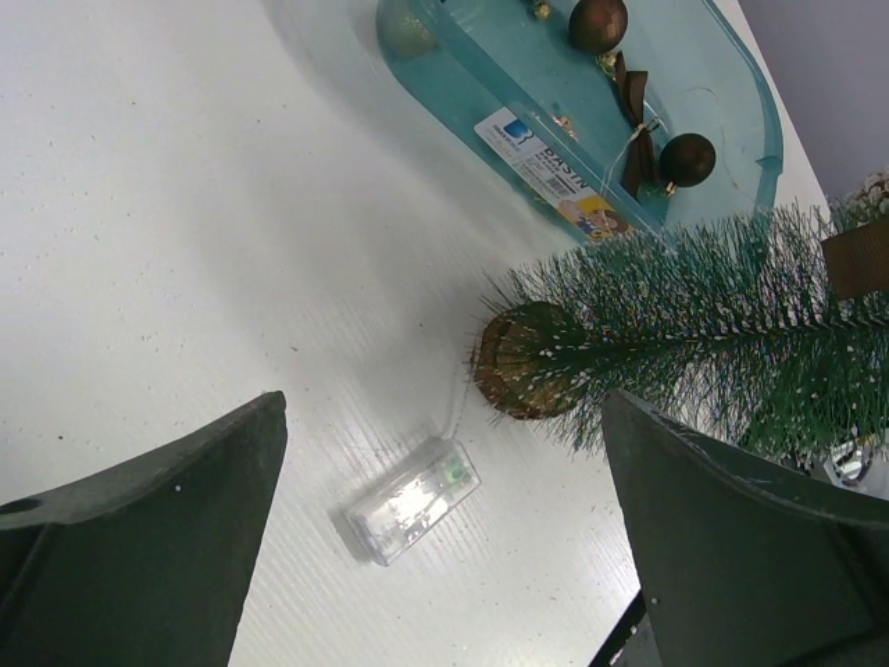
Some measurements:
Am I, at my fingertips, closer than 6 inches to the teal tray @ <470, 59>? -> nope
